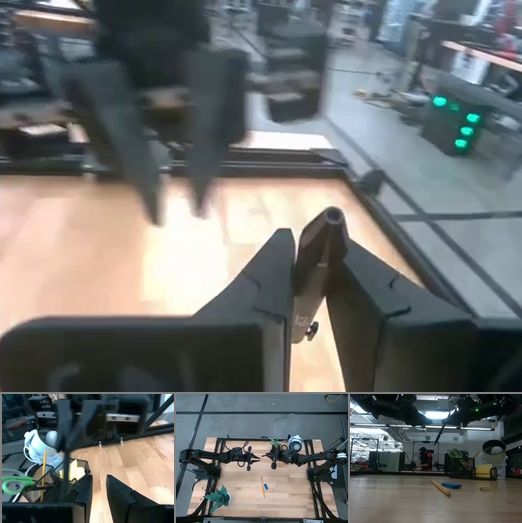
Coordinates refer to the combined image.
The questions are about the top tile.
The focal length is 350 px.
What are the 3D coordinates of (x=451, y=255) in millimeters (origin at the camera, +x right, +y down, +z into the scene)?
(1007, 312, 1828)

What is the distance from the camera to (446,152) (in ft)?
9.890

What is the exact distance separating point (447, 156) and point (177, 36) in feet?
10.646

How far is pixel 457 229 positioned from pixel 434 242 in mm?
246

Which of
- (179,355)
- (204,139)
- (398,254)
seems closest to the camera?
(179,355)

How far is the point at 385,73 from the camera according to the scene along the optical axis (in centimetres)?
468.4

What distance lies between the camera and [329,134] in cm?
303.3

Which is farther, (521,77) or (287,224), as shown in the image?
(521,77)

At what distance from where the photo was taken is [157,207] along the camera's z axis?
144 millimetres

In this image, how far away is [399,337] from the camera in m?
0.053

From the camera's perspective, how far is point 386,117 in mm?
3645

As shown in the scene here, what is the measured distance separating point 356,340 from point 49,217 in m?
0.471

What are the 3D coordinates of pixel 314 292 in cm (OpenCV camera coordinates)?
(1.4, 2.5, 9.3)

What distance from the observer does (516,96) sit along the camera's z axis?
2885mm

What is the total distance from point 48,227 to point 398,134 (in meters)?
3.275

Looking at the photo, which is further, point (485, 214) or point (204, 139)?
point (485, 214)

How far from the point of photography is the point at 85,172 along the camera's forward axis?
51.9 centimetres
